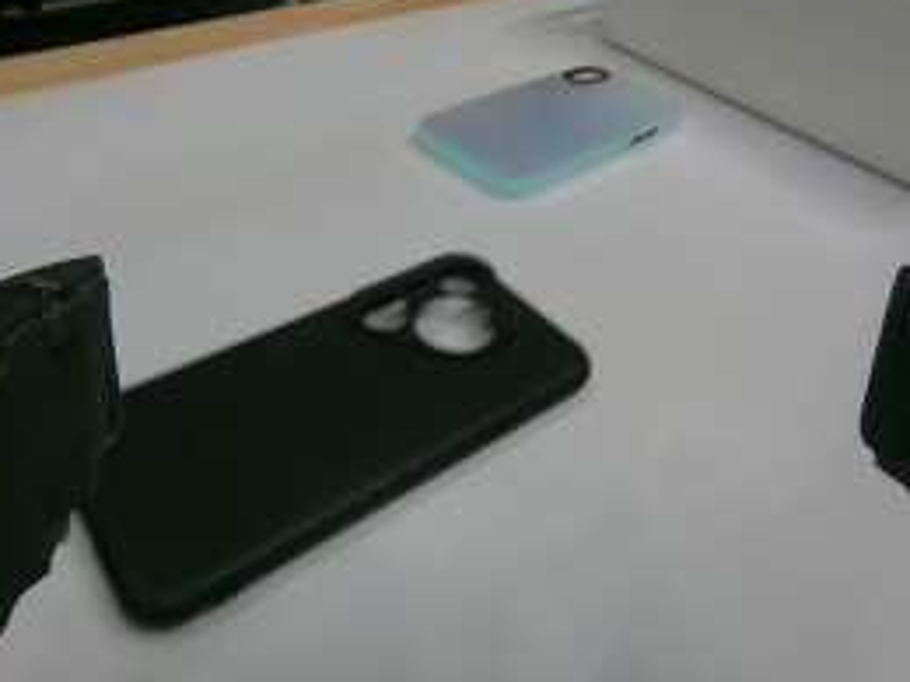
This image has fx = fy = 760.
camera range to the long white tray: 36.2 centimetres
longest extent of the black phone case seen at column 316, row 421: 15.9 centimetres
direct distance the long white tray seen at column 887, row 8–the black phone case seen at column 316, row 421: 33.6 centimetres
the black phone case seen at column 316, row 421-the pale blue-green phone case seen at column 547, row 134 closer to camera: the black phone case
